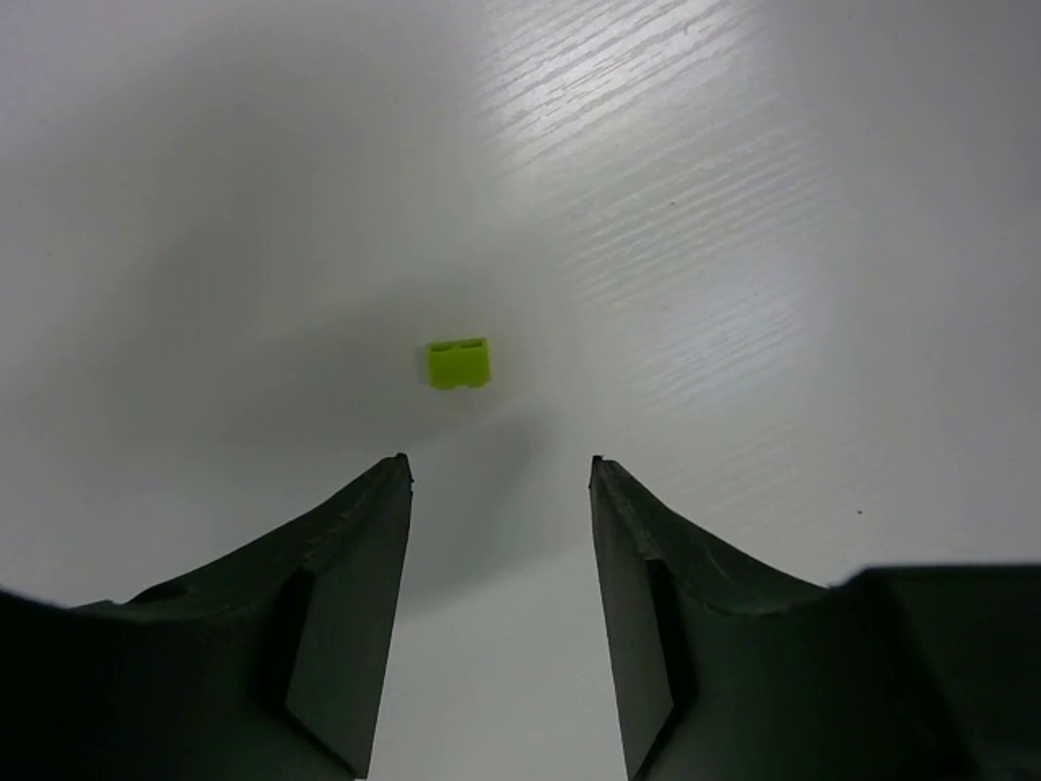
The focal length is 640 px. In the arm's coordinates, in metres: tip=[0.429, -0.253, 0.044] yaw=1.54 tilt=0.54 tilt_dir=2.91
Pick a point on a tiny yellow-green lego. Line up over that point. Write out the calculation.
Tiny yellow-green lego: pixel (459, 363)
Where the gripper would land: (488, 420)
Error right in the picture ≈ -0.008 m
Error up in the picture ≈ 0.019 m
Picture right, in the arm's axes = (cos(yaw), sin(yaw)) = (cos(1.54), sin(1.54)) = (0.031, 1.000)
Picture up, in the arm's axes = (-sin(yaw), cos(yaw)) = (-1.000, 0.031)
Move = error right × picture right + error up × picture up = -0.008 × (0.031, 1.000) + 0.019 × (-1.000, 0.031) = (-0.019, -0.007) m
New position = tip + move = (0.429, -0.253) + (-0.019, -0.007) = (0.410, -0.260) m
Distance to move = √((-0.019)² + (-0.007)²) = 0.02025 m
Lined up before the move (within 0.02 m)? 0.02025 ≥ 0.02, so no
